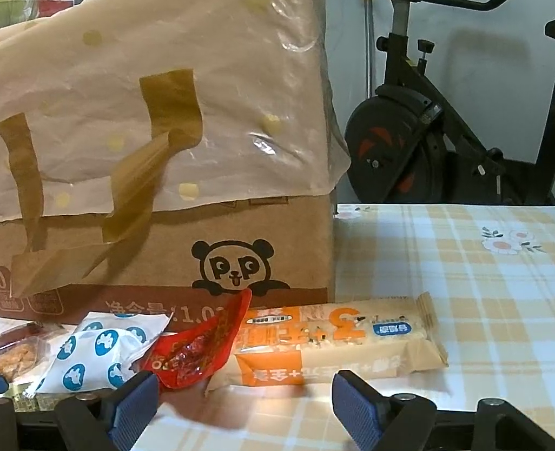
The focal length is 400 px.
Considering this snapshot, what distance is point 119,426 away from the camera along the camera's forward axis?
0.270 ft

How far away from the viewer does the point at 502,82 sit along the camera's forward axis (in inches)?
44.10

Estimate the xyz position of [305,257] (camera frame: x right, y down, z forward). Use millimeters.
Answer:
(15, 17, 214)

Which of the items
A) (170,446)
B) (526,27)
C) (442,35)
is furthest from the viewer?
(442,35)

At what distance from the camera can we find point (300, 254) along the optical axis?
21.4 cm

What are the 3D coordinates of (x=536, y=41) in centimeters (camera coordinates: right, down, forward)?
(80.3, -59.5, 96.0)

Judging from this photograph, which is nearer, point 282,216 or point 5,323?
point 282,216

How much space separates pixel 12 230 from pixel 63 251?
0.057 meters

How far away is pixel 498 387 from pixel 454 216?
0.836 feet

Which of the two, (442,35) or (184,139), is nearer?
(184,139)

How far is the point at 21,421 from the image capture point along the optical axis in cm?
6.8

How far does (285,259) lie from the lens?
0.711 ft

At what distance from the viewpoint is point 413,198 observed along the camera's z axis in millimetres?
1305

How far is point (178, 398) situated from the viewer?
0.193 meters

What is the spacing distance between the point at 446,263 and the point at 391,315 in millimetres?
130

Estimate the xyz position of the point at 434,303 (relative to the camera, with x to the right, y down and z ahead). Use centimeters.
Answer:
(10.5, 4.9, 25.0)

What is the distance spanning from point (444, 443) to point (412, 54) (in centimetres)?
136.5

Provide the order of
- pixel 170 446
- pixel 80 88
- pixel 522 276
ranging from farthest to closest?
pixel 522 276
pixel 80 88
pixel 170 446

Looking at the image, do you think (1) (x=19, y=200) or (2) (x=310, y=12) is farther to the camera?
(1) (x=19, y=200)

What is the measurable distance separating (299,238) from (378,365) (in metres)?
0.077

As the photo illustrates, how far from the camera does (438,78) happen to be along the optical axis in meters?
1.354

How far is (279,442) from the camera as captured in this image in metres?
0.162

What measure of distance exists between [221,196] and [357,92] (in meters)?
1.525
